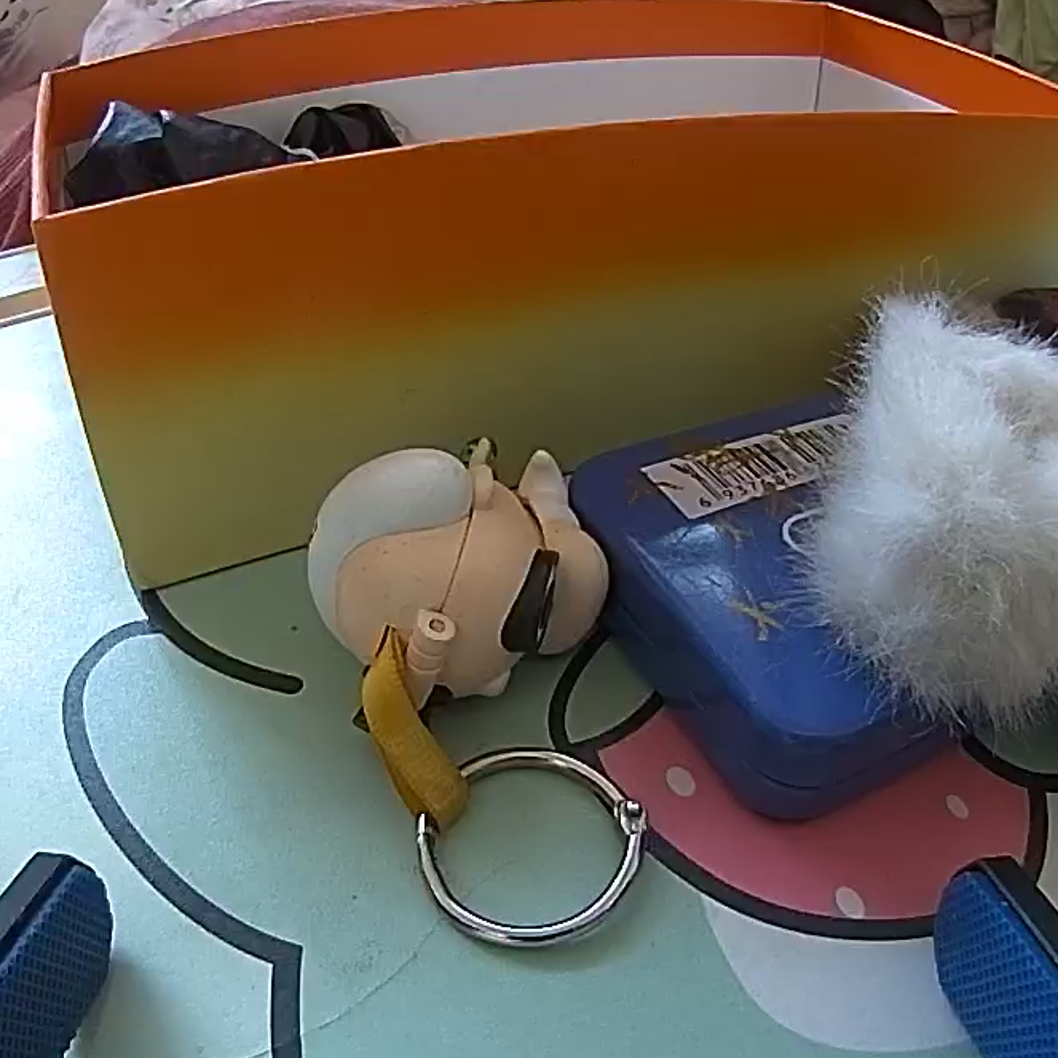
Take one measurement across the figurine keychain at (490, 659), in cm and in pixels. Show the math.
Actual size ≈ 6.4 cm
Edge pixels: (407, 450), (595, 923)
Size in the image = √((595 − 407)² + (923 − 450)²) = 509 px
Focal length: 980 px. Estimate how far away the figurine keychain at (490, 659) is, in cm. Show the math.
Depth = focal length × actual size / size in the image = 980 × 6.4 / 509 = 12.3 cm
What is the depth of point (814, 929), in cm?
11.4
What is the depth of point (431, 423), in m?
0.158
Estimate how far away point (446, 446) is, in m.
0.162
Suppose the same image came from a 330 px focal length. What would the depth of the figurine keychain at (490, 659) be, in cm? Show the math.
Depth = focal length × actual size / size in the image = 330 × 6.4 / 509 = 4.1 cm
